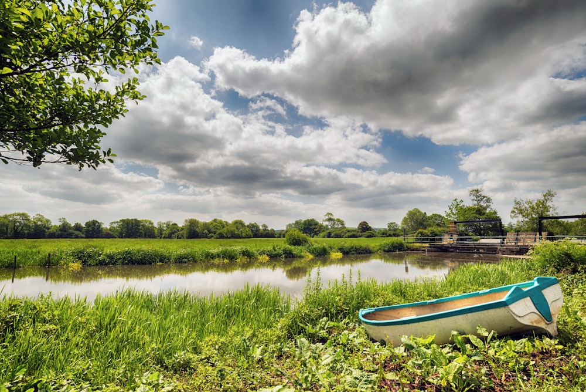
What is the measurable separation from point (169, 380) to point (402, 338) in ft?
9.77

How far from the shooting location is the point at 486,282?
866cm

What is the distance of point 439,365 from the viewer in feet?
9.21

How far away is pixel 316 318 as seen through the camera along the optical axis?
5.86 metres

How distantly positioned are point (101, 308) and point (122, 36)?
5.15 metres

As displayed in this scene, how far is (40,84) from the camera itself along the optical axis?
3.88 meters

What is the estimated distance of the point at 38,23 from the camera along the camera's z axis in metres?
2.72

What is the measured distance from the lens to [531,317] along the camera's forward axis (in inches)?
143

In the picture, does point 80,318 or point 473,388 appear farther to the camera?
point 80,318

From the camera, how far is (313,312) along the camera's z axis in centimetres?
595

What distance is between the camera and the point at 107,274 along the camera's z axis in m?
14.9

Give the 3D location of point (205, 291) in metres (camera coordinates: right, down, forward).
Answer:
(-3.44, 3.76, 10.14)

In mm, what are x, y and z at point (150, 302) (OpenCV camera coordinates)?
(-3675, 2739, 6648)

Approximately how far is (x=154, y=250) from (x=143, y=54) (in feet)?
63.8

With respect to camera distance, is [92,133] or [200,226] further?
[200,226]

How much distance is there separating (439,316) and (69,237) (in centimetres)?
6885

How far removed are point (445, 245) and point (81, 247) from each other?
1326 inches

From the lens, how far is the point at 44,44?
3047 mm

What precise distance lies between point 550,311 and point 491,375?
1598 millimetres

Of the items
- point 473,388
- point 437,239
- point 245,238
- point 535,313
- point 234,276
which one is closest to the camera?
point 473,388

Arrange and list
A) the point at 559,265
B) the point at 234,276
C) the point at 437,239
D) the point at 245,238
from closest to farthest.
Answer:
the point at 559,265, the point at 234,276, the point at 437,239, the point at 245,238

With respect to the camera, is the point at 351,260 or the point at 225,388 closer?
the point at 225,388

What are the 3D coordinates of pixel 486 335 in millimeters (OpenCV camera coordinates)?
(2561, 1846, 3424)
